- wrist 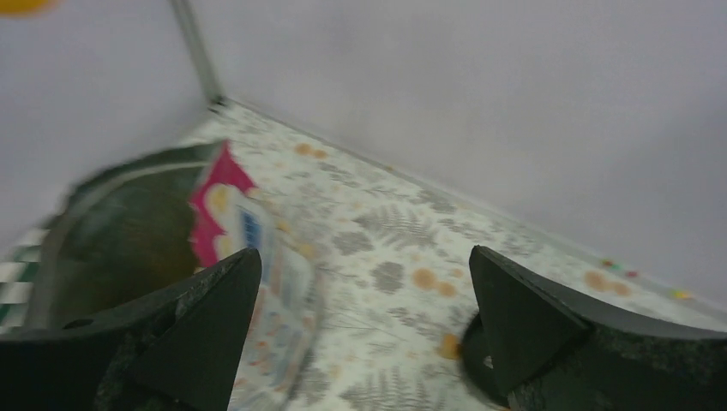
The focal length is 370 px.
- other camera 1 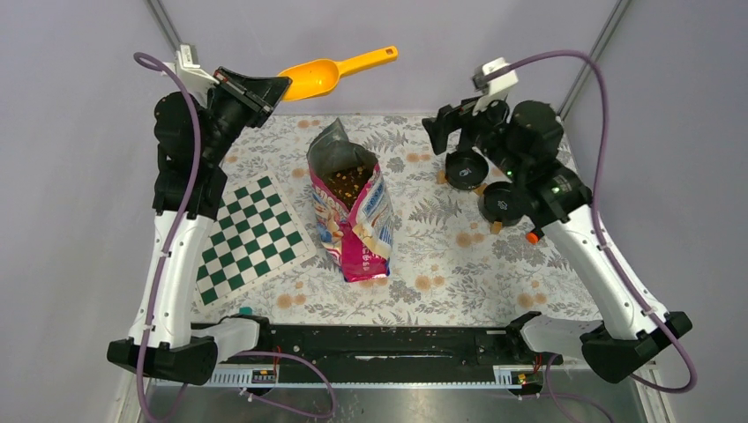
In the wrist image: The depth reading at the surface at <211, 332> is 4.1 inches.
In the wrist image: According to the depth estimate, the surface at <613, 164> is 21.0 inches from the camera.
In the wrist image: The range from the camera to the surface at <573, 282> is 24.5 inches.
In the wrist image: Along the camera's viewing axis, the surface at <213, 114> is 34.4 inches out.
